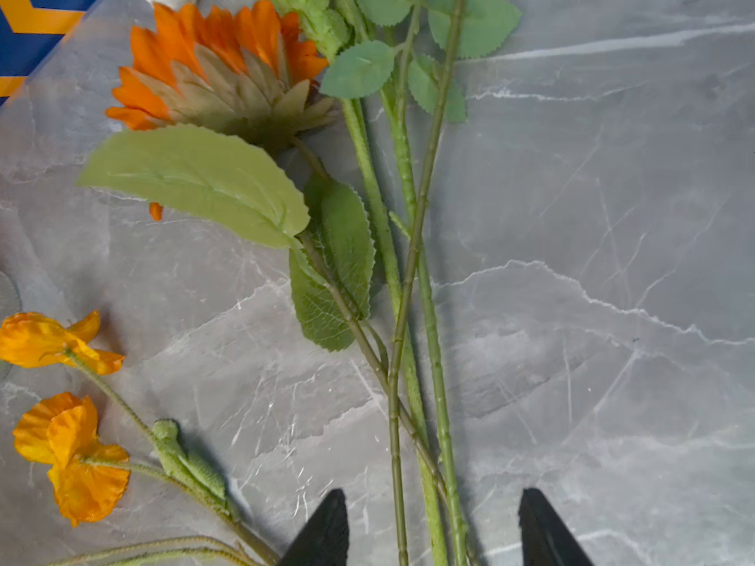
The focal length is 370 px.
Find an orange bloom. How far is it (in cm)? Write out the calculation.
Location: (55, 433)
Endpoints: (38, 403), (113, 509)
Apparent size = sqrt((113 - 38)^2 + (509 - 403)^2) = 130 px
True size ≈ 7.3 cm
Distance = focal length * true size / apparent size = 370 * 7.3 / 130 = 20.8 cm
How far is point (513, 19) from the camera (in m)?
0.17
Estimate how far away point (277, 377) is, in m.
0.20
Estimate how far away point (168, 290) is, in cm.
22.9
